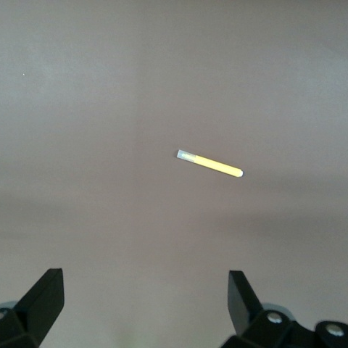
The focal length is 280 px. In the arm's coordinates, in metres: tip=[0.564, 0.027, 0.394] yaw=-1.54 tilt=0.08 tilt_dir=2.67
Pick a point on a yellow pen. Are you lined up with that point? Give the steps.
Yellow pen: pixel (210, 164)
Where the gripper would land: (168, 167)
Gap right in the picture ≈ 0.081 m
Gap up in the picture ≈ 0.007 m
Picture right, in the arm's axes = (cos(yaw), sin(yaw)) = (cos(-1.54), sin(-1.54)) = (0.031, -1.000)
Picture up, in the arm's axes = (-sin(yaw), cos(yaw)) = (1.000, 0.031)
Move = gap right · picture right + gap up · picture up = 0.081 · (0.031, -1.000) + 0.007 · (1.000, 0.031) = (0.010, -0.081) m
Target = tip + move = (0.564, 0.027) + (0.010, -0.081) = (0.574, -0.054) m
Distance to move = √(0.010² + (-0.081)²) = 0.082 m
Lined up (within 0.02 m)? 0.082 ≥ 0.02, so no
